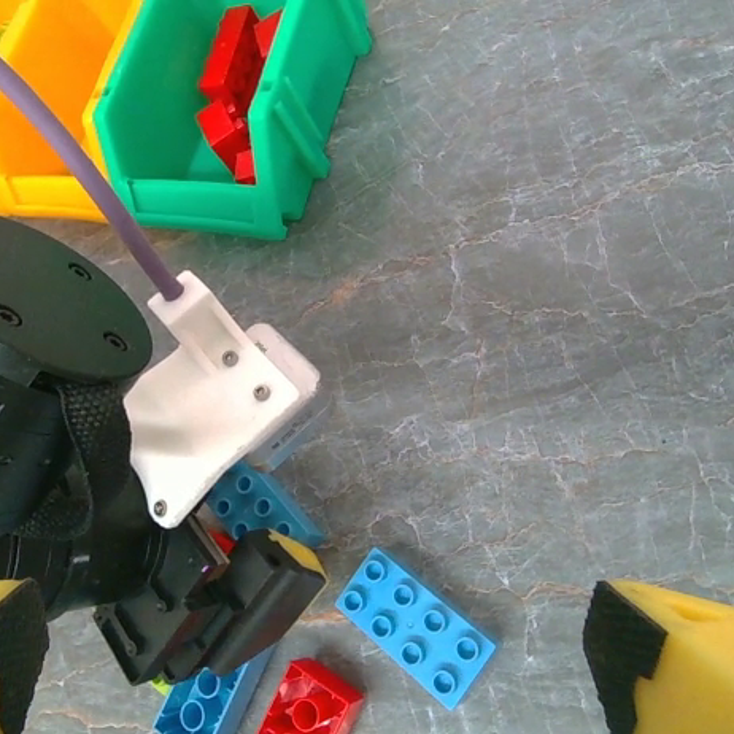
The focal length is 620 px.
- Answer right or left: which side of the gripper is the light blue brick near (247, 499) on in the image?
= left
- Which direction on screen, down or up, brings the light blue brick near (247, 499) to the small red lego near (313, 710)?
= down
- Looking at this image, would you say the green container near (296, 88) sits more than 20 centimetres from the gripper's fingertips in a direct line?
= Yes
